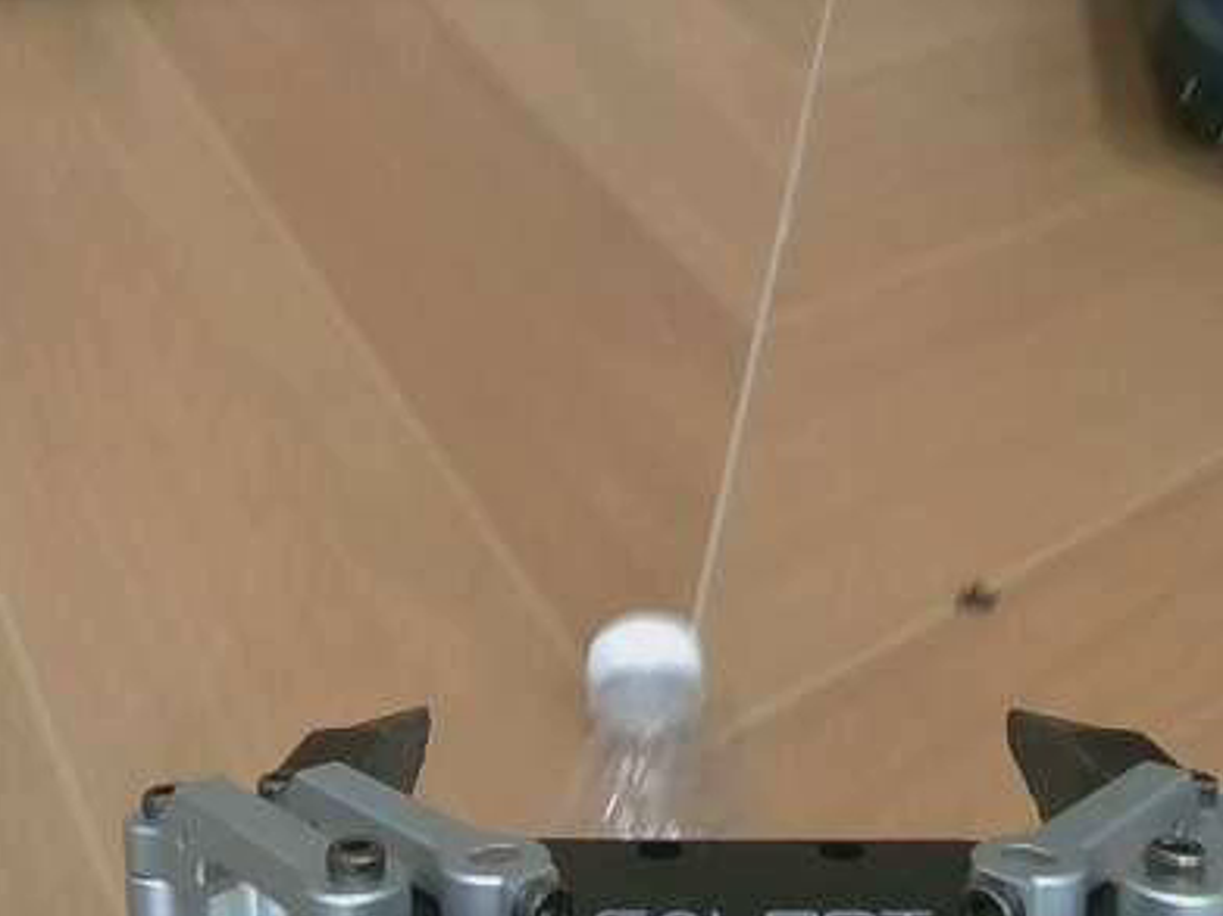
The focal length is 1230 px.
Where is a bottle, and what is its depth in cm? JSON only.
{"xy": [645, 661], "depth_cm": 32.3}
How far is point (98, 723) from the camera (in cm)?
33.8
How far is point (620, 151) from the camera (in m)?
0.550
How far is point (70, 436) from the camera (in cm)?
40.4
